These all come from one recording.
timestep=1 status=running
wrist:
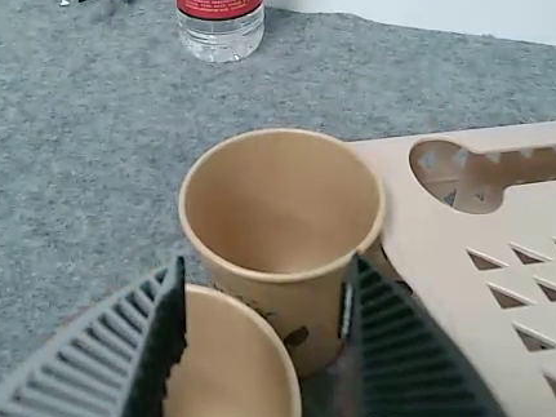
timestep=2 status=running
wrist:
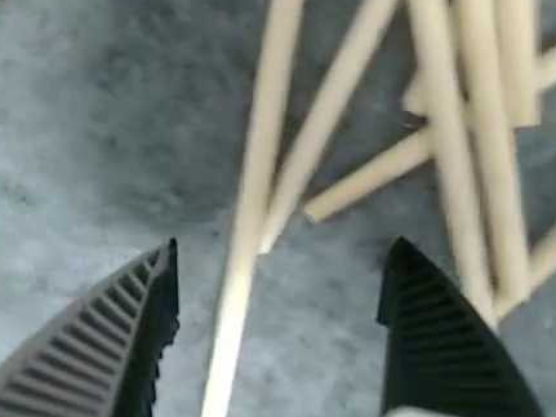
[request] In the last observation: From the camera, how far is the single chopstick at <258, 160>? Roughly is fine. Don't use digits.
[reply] five inches
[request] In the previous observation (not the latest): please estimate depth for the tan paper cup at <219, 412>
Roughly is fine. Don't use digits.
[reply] eight inches
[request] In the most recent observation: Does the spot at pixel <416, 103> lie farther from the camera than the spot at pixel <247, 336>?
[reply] no
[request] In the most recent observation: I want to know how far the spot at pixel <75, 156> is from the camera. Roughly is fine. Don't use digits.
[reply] five inches
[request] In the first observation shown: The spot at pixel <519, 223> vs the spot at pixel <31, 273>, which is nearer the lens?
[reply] the spot at pixel <519, 223>
